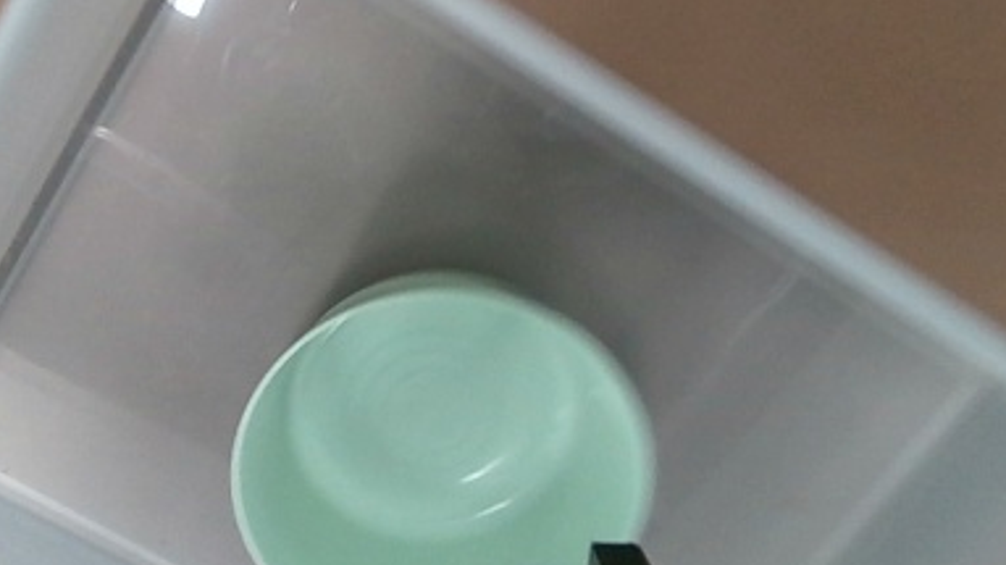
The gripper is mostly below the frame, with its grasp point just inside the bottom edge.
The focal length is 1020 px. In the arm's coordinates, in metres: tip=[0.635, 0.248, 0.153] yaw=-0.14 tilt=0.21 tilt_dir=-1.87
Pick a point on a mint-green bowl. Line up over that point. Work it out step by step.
Mint-green bowl: at (442, 445)
Spot straight below the gripper: (338, 220)
Offset right in the picture ≈ 0.034 m
Offset up in the picture ≈ -0.081 m
Picture right, in the arm's axes = (cos(yaw), sin(yaw)) = (cos(-0.14), sin(-0.14)) = (0.990, -0.140)
Picture up, in the arm's axes = (-sin(yaw), cos(yaw)) = (0.140, 0.990)
Move = offset right × picture right + offset up × picture up = 0.034 × (0.990, -0.140) + (-0.081) × (0.140, 0.990) = (0.022, -0.085) m
Target = tip + move = (0.635, 0.248) + (0.022, -0.085) = (0.657, 0.163) m
Distance to move = √(0.022² + (-0.085)²) = 0.088 m
Already lined up (within 0.02 m)? 0.088 ≥ 0.02, so no
